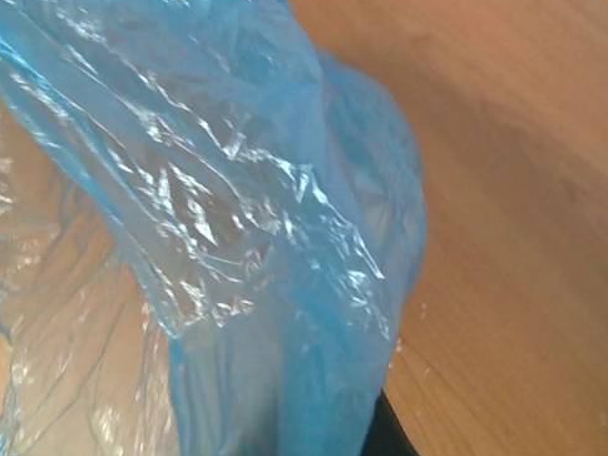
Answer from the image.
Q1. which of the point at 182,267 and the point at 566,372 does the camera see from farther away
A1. The point at 566,372

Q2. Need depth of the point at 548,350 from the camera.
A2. Roughly 34.2 cm

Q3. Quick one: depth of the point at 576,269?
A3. Roughly 36.1 cm

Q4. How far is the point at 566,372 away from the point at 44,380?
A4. Roughly 34.1 cm

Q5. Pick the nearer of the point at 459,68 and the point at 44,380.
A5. The point at 44,380

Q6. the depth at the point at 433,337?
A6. Roughly 34.9 cm

